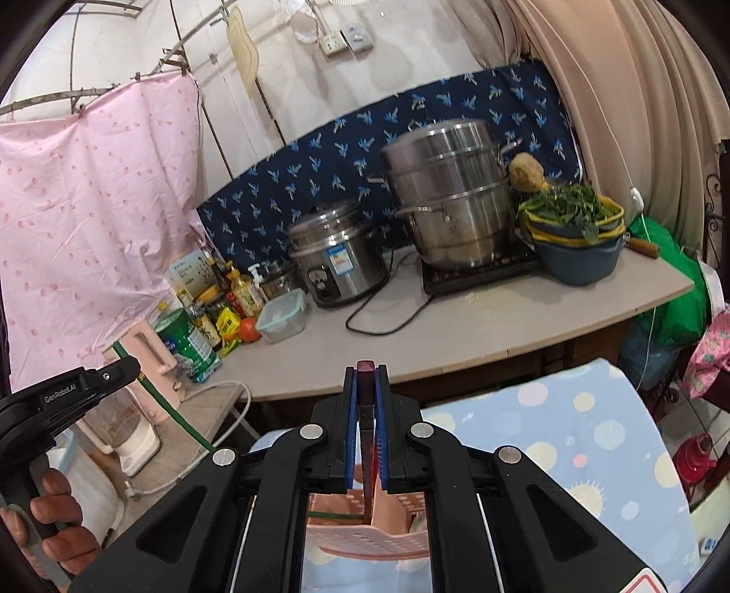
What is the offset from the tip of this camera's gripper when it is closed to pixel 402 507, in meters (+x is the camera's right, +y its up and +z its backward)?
(0.037, -0.182, -0.122)

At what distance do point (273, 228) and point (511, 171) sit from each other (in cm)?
84.4

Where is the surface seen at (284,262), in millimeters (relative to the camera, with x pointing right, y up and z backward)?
(-328, 172, -1078)

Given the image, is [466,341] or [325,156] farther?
[325,156]

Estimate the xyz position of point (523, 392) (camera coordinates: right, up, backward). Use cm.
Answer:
(23.4, -12.9, -36.3)

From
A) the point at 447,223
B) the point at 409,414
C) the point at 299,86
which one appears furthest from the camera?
the point at 299,86

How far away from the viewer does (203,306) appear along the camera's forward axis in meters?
0.889

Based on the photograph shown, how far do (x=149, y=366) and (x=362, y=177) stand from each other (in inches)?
33.32

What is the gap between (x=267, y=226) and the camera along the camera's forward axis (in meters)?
1.018

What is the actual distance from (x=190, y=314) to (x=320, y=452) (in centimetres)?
90.0

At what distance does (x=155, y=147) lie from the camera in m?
0.721

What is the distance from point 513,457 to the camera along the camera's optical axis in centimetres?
6.0

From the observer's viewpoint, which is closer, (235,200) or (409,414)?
(409,414)

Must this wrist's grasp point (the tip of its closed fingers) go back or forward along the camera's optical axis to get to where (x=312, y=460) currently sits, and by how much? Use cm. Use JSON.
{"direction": "back", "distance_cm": 6.0}

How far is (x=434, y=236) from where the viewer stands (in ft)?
1.909

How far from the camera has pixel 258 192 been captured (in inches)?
36.85

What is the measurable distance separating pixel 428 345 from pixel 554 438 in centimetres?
28.2

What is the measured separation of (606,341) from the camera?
50.3 cm

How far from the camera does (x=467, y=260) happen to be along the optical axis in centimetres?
58.7

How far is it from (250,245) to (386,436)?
3.796 ft

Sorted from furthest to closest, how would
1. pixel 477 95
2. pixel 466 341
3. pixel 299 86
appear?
pixel 299 86
pixel 477 95
pixel 466 341

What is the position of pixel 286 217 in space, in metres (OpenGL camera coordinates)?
(-0.297, 0.329, -0.984)

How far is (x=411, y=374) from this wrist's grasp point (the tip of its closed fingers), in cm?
35.4

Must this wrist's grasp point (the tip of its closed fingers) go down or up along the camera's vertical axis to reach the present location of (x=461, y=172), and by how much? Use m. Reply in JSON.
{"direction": "up", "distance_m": 0.296}

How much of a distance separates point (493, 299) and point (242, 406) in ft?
2.032

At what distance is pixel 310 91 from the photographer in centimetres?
81.3

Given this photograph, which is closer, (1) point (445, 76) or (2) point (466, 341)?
(2) point (466, 341)
